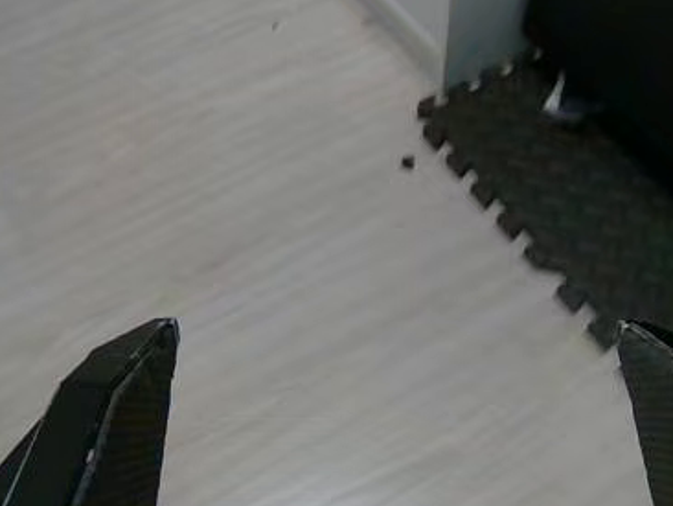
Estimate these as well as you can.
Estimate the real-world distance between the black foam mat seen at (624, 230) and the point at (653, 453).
About 802 millimeters
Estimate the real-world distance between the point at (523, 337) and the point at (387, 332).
About 147 millimeters
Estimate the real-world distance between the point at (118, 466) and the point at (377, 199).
About 848 millimeters
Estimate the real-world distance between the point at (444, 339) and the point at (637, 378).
About 723 millimeters
